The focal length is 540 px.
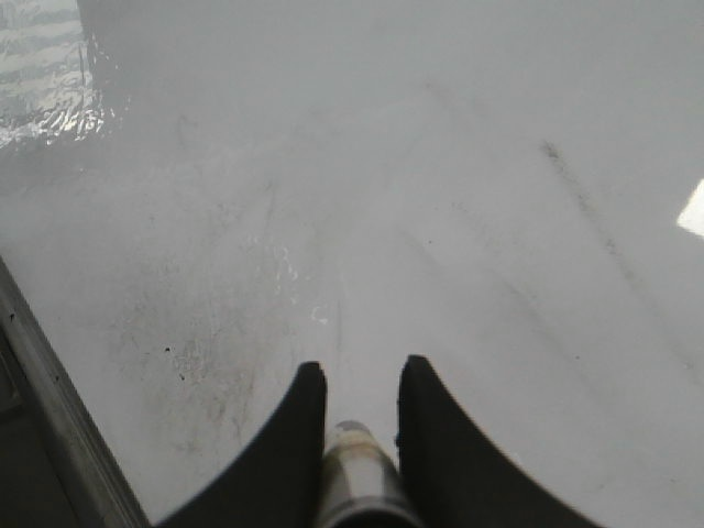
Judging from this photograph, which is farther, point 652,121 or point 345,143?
point 345,143

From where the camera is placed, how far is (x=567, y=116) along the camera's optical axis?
9.24 inches

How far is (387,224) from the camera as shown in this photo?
0.254 metres

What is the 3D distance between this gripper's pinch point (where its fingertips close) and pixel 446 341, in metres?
0.114

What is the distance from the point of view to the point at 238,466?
2.95 inches

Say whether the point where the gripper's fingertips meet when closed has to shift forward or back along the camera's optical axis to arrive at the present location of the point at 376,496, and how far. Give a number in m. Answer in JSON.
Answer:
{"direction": "back", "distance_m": 0.038}

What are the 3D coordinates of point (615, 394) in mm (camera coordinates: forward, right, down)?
(195, 93, 51)

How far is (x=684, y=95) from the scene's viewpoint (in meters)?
0.218

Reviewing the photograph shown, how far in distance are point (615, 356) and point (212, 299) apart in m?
0.188

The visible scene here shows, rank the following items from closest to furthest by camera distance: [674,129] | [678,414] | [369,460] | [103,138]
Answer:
[369,460], [678,414], [674,129], [103,138]

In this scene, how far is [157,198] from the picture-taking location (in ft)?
1.053

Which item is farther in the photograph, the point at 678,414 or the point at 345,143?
the point at 345,143

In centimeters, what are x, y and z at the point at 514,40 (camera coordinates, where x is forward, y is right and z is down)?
(25.7, 7.5, -10.0)

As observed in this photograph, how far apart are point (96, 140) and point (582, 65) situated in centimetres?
30.1

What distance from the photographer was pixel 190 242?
29.9 cm

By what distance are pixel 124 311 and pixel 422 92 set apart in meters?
0.200

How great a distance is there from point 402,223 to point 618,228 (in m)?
0.090

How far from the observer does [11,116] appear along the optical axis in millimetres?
417

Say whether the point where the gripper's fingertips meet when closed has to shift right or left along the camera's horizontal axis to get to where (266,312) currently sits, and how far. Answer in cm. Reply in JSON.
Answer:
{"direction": "left", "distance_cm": 4.5}

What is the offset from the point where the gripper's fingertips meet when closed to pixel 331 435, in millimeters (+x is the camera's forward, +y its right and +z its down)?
(-34, -5, -4)

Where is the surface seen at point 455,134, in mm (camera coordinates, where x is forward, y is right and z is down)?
(254, 47, -56)

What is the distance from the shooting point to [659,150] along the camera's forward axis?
0.705ft

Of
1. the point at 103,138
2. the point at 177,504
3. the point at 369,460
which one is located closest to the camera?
the point at 369,460

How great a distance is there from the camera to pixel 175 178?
32.1 centimetres

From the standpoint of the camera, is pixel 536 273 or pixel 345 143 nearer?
pixel 536 273

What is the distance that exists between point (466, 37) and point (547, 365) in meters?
0.162

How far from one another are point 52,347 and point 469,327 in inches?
9.53
